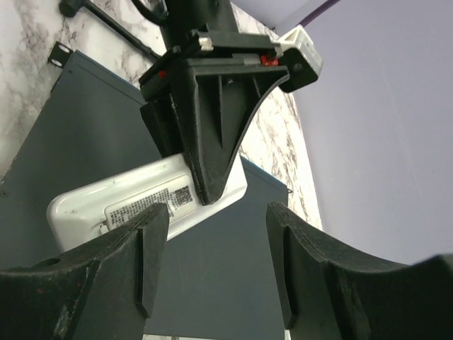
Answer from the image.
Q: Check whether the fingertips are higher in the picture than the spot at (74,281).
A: yes
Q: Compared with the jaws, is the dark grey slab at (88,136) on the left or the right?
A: left
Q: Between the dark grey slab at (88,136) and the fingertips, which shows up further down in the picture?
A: the fingertips
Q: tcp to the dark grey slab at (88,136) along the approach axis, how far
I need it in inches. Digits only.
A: 6.0
